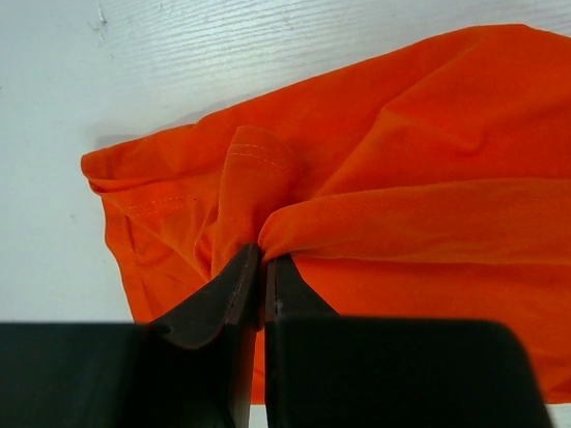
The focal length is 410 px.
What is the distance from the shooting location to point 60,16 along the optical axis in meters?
0.262

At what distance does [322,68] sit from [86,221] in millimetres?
204

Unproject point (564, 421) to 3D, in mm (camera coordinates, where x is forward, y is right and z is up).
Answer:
(30, 20, -15)

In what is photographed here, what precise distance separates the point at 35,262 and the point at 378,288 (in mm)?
266

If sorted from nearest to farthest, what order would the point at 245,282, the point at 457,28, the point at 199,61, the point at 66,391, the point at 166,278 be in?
the point at 66,391
the point at 245,282
the point at 457,28
the point at 199,61
the point at 166,278

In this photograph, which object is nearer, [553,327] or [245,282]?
[245,282]

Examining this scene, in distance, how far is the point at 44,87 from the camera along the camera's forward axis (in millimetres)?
277

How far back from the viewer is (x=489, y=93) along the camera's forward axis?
0.217m

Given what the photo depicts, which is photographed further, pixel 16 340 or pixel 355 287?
pixel 355 287

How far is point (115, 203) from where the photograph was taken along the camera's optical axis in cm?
27.6

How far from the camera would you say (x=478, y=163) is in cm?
22.6

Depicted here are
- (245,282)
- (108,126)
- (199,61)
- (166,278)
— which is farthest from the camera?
(166,278)

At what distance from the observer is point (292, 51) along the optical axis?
0.807 ft

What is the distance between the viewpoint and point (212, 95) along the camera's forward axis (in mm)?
261

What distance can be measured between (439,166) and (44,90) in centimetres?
26.8

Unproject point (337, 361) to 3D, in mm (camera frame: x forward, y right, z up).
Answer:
(33, 4, -12)

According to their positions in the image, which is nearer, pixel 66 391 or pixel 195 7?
pixel 66 391

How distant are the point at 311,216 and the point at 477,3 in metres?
0.174

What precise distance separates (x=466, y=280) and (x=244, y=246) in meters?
0.180

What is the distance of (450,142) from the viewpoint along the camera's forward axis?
22.5cm

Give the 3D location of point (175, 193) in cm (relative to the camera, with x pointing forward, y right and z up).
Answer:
(27.0, -7.4, 1.4)

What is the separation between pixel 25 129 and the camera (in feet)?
0.944

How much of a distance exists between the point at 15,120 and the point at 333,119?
23.0 cm
